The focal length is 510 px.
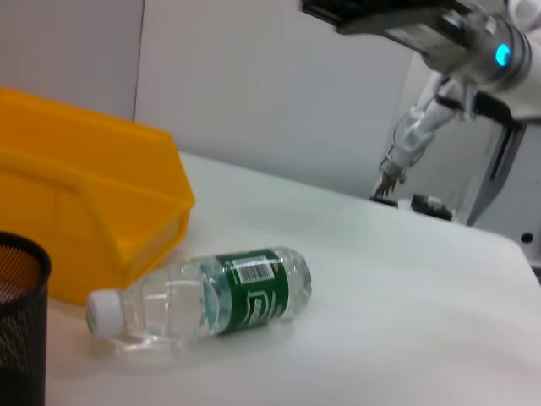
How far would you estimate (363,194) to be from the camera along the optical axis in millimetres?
840

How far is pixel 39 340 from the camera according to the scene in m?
0.277

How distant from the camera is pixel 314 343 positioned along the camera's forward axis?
0.432 metres

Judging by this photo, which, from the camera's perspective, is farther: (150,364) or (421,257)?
(421,257)

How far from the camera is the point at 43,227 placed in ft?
1.264

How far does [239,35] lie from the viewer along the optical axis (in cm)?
79.1

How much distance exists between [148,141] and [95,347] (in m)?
0.194

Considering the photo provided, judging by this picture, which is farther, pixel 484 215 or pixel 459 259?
pixel 484 215

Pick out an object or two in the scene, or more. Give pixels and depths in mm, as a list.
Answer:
- trash can (23, 338): 262 mm

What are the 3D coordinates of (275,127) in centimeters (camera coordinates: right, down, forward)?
(1.6, -12.6, 83.0)

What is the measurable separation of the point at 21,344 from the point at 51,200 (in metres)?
0.136

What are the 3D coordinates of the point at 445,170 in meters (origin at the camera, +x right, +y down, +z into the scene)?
(0.914, -0.177, 2.618)

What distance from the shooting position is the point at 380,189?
2287 millimetres

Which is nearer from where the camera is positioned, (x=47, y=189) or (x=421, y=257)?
(x=47, y=189)

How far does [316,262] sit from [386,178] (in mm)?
1700

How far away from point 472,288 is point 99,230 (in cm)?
41.5

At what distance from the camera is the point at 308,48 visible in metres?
0.779

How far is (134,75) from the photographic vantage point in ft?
2.732
